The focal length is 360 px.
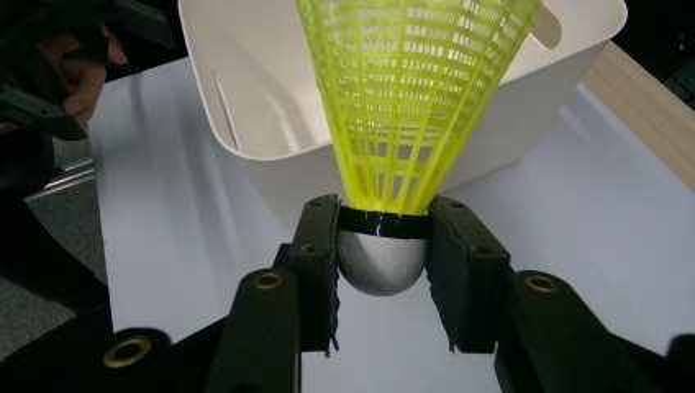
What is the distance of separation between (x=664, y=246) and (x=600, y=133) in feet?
0.385

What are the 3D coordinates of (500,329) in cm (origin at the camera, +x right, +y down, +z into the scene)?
(3.1, 2.7, 7.2)

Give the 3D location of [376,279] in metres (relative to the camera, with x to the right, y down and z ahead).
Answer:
(0.007, 0.020, 0.088)

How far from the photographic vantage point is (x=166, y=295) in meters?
0.302

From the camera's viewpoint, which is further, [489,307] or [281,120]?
[281,120]

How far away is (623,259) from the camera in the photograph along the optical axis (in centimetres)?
29.2

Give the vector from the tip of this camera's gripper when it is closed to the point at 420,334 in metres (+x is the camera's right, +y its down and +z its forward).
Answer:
(0.048, 0.101, 0.163)

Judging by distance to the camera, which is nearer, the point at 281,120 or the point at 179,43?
the point at 281,120

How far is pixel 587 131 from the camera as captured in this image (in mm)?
350

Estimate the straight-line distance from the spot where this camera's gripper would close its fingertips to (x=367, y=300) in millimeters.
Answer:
195

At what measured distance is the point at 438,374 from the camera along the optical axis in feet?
0.860

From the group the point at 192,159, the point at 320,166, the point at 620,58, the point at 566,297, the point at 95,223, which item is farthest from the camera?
the point at 95,223

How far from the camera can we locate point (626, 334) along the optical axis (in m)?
0.266

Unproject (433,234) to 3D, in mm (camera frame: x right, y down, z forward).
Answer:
(22, 10, 92)

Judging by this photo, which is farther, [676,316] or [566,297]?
[676,316]

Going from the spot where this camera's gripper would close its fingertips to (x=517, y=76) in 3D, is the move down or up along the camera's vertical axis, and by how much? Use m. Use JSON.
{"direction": "up", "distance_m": 0.073}

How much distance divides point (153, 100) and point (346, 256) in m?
0.400

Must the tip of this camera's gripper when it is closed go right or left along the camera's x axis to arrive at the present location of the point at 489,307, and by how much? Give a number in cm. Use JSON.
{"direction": "right", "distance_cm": 2.0}

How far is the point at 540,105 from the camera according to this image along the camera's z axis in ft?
0.794

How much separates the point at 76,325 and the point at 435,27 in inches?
23.13

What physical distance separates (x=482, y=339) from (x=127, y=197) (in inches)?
14.45

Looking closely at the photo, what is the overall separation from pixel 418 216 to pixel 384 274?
1.7 cm

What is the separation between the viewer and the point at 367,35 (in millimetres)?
69

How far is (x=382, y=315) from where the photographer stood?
0.284 metres

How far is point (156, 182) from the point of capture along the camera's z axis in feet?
1.160

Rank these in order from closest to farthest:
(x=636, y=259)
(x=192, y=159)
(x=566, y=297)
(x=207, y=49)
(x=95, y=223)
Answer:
(x=566, y=297) < (x=207, y=49) < (x=636, y=259) < (x=192, y=159) < (x=95, y=223)

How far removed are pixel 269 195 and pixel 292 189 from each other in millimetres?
18
